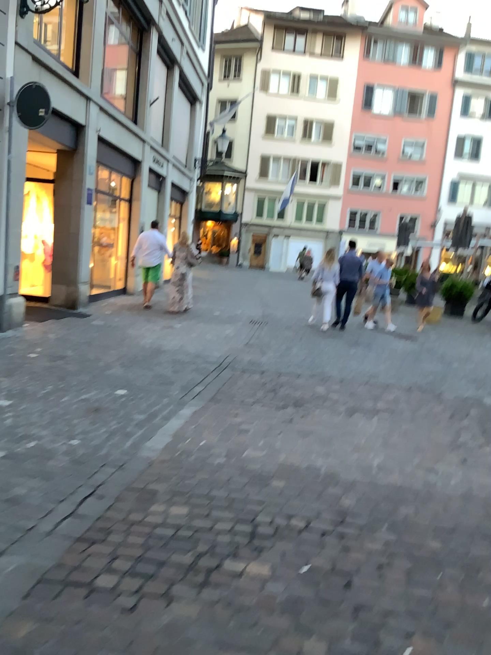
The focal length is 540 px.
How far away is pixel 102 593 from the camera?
81.1 inches

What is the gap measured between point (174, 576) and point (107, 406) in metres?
2.37

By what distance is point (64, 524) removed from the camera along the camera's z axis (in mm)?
2574

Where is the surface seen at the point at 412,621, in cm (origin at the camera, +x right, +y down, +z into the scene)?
(63, 113, 204)

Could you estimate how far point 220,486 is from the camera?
312cm

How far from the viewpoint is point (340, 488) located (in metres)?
3.23

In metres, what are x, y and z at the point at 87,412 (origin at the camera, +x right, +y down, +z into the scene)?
(-1.22, 0.71, 4.22)

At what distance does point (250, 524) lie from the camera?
8.82 ft

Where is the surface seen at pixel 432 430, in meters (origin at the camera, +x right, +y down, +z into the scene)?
(1.62, 0.95, 4.69)

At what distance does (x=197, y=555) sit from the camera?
2.38 m

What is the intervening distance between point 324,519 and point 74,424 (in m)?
1.99

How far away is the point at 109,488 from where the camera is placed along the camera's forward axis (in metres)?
2.99

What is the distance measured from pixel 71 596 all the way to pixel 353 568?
3.84 ft

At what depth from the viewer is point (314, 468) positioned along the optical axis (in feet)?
11.6

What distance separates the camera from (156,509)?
2.79m

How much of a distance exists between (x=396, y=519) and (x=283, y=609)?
108cm
